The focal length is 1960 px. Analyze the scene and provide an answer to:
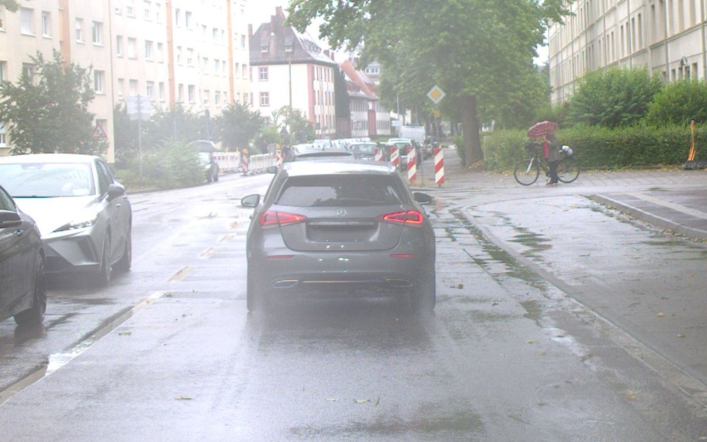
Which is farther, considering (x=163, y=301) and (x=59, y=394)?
(x=163, y=301)

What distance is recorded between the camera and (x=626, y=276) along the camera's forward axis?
884 inches

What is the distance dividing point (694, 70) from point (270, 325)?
61.1 meters

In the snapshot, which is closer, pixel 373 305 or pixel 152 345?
pixel 152 345

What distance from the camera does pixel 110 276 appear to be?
73.3 feet

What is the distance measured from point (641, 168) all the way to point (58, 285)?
1884 inches

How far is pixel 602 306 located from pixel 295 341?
312 centimetres

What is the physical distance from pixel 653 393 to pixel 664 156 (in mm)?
49082

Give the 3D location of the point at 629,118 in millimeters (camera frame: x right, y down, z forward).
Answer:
(9108, -3338, 64723)

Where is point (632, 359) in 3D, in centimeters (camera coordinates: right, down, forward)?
(201, 99, 1422)

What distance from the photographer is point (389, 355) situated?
57.3 ft

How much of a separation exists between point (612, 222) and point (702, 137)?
82.6 ft

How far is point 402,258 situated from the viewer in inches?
684

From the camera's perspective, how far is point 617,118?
64820 mm

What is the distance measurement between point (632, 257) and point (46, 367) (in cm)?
1311

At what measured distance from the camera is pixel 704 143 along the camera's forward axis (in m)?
59.2

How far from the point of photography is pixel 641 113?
64271 mm

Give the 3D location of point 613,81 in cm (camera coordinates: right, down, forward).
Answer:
(867, -461, 6537)

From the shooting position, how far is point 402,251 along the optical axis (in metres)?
17.5

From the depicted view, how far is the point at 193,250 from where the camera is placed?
17443 mm

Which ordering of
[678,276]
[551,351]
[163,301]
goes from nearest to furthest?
[551,351] < [163,301] < [678,276]

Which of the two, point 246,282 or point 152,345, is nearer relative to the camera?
point 152,345

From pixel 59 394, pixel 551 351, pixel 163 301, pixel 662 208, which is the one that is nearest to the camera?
pixel 59 394
